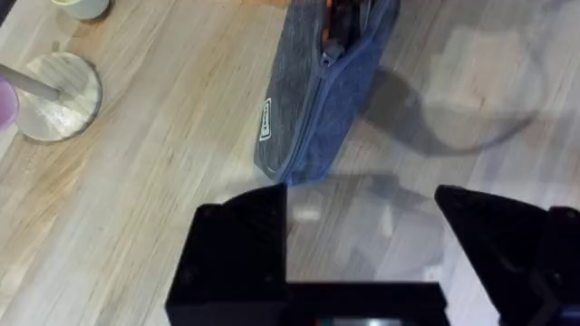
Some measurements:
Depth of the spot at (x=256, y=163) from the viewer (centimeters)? 34.0 cm
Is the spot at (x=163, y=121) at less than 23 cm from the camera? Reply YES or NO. NO
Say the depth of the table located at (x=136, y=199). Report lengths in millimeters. 345 mm
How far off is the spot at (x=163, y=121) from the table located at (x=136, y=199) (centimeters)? 8.7 cm
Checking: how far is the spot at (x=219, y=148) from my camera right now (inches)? 13.7 in
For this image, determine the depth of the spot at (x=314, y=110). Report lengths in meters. 0.256 m
